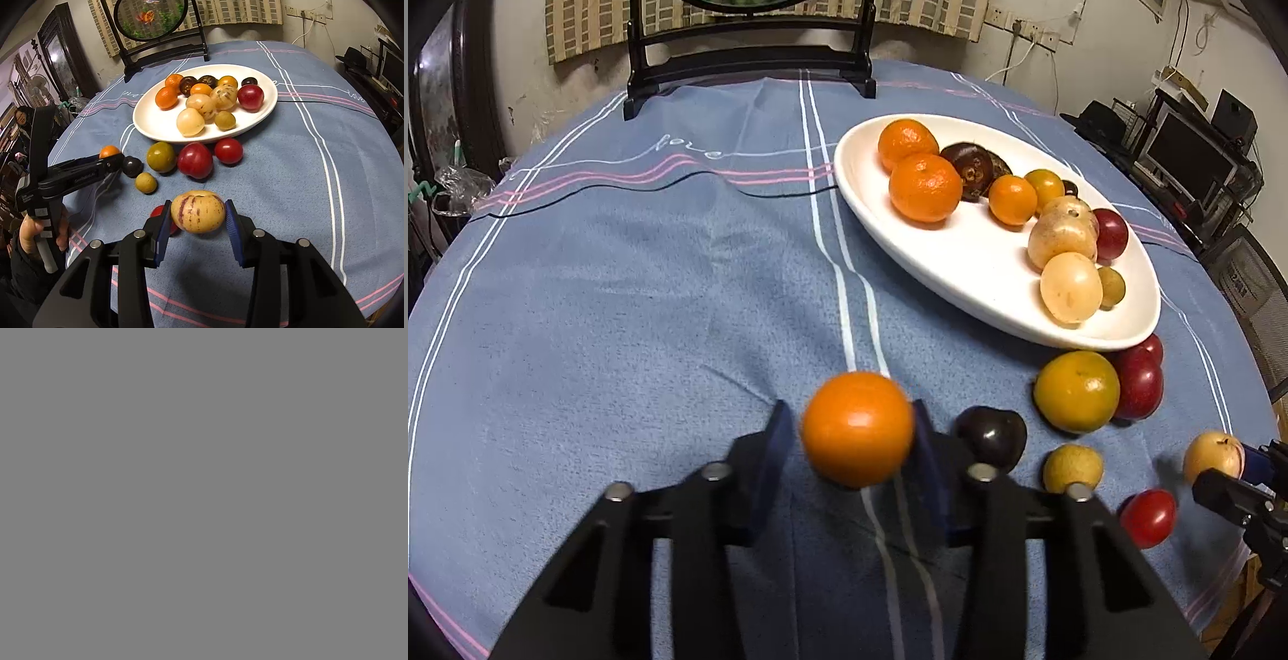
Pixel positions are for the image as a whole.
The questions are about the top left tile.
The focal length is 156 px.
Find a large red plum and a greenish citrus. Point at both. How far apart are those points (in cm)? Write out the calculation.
Large red plum: at (195, 160), depth: about 15.2 cm
Greenish citrus: at (161, 157), depth: about 17.5 cm
Difference across the image: about 4.0 cm
Depth difference = 17.5 - 15.2 = 2.3 cm
Distance = sqrt(difference across the image^2 + depth difference^2) = sqrt(4.0^2 + 2.3^2) = 4.6 cm
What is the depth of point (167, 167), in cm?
18.2
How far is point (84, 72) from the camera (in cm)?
106.0
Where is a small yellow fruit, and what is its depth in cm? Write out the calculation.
Pixel: (145, 183)
Edges: (136, 176), (156, 190)
Size in the image = sqrt((156 - 136)^2 + (190 - 176)^2) = 24 px
True size: about 2.8 cm
Depth = focal length * true size / size in the image = 156 * 2.8 / 24 = 18.2 cm
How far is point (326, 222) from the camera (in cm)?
11.1
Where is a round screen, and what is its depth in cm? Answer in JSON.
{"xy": [164, 50], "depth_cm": 48.9}
